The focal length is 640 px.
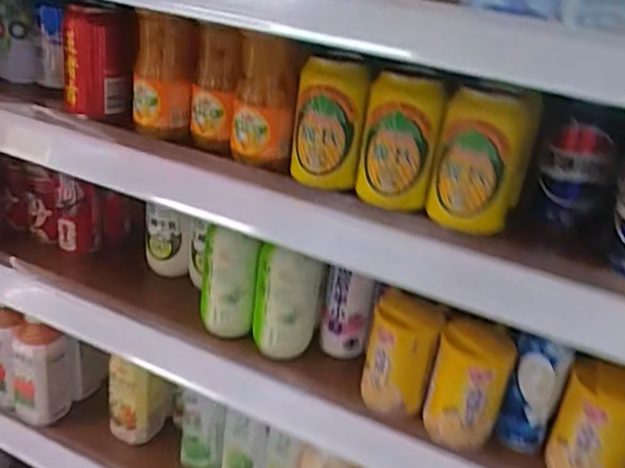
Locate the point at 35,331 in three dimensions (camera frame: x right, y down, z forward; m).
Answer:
(-0.358, 0.126, 0.826)

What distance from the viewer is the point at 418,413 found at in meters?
0.598

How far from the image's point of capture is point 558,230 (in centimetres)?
53.6

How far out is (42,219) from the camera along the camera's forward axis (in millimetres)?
836

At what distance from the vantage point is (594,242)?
532 mm

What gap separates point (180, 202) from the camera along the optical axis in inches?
22.45

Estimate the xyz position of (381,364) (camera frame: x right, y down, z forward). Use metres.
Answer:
(0.064, 0.120, 0.588)

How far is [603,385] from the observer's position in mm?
520

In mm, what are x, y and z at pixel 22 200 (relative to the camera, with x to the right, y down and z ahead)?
(-378, -44, 834)

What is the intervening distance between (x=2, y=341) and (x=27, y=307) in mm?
113

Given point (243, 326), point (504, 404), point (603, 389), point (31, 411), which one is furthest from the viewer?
point (31, 411)

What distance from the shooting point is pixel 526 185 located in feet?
1.756

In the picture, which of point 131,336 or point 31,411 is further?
point 31,411

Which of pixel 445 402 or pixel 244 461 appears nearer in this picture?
pixel 445 402

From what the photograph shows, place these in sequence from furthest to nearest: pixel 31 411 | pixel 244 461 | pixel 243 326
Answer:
pixel 31 411
pixel 244 461
pixel 243 326

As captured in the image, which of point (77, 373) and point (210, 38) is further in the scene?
point (77, 373)

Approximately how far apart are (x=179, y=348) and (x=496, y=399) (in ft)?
1.072

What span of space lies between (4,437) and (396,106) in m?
0.737

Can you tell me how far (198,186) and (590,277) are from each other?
0.345 meters

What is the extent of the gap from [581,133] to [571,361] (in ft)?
0.629

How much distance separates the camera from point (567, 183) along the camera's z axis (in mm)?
514

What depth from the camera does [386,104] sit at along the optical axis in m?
0.505

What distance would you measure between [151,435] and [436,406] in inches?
17.89
